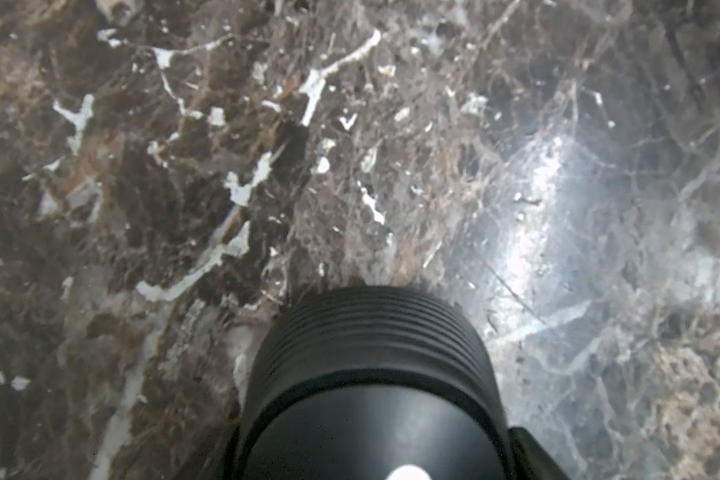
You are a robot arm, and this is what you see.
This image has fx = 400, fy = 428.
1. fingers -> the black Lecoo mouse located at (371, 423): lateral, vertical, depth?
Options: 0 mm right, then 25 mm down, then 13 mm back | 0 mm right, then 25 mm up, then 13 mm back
0 mm right, then 25 mm up, then 13 mm back
